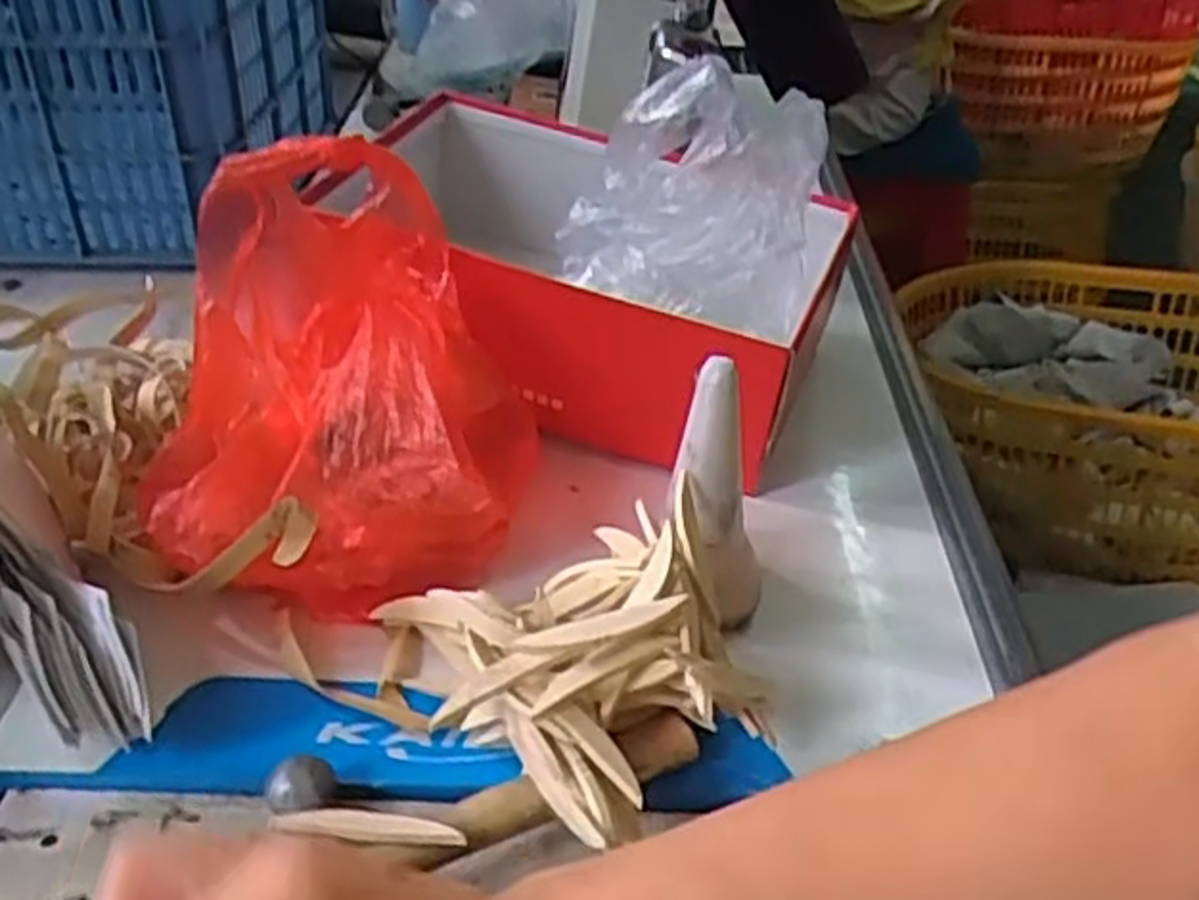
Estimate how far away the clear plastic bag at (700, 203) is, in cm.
65.0
